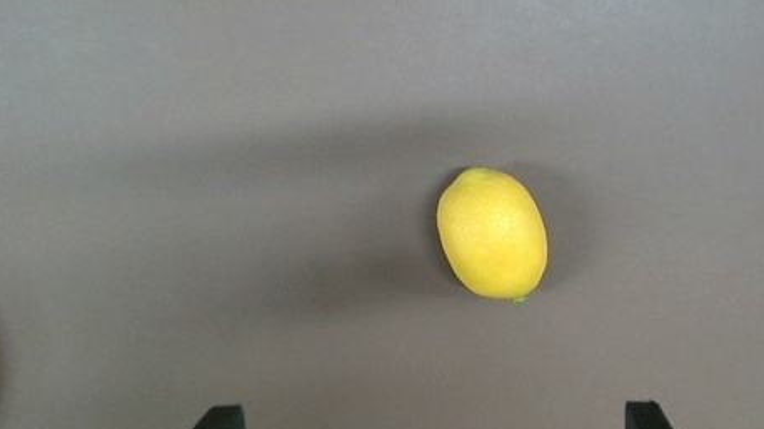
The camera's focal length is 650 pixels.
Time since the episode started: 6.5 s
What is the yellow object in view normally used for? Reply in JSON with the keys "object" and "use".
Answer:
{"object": "lemon", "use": "flavouring food and drinks"}
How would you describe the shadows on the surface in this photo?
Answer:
Soft and blurry
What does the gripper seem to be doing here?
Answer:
Possibly approaching something to pick up
Suppose you drive the end effector forward by 32 centimetres. Would you still come up short of the lemon at (492, 232)? Answer yes or no.
Answer:
no
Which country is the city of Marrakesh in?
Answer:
Morocco
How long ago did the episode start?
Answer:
The episode started 6.5 seconds ago.
